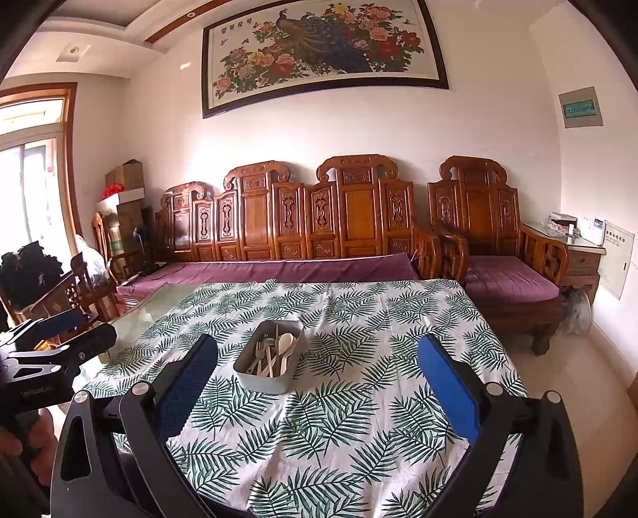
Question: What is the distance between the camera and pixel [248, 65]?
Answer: 1.31 metres

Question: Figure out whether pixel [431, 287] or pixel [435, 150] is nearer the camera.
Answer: Pixel [431, 287]

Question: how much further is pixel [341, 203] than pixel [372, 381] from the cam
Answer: 1.04 metres

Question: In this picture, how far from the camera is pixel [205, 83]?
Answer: 1.40 metres

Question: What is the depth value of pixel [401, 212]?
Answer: 1.45 metres

